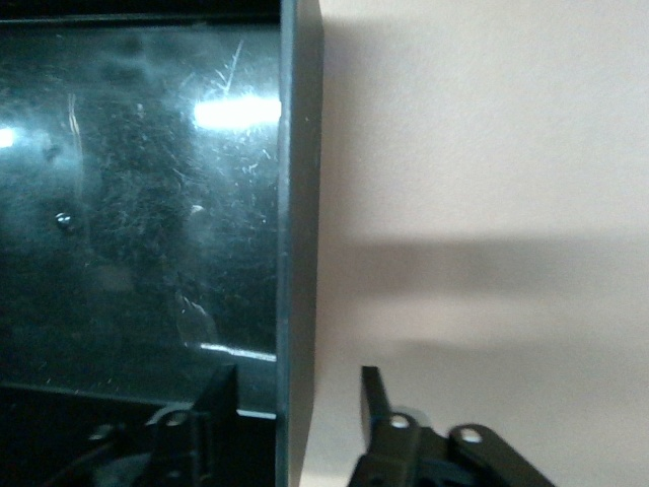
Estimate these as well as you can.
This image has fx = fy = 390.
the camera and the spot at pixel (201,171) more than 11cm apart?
yes
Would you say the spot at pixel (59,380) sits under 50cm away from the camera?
yes
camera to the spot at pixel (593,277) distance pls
about 19.3cm
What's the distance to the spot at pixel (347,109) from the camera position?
about 20.0cm
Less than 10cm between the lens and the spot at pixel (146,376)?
no
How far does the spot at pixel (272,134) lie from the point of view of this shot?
about 20.2cm
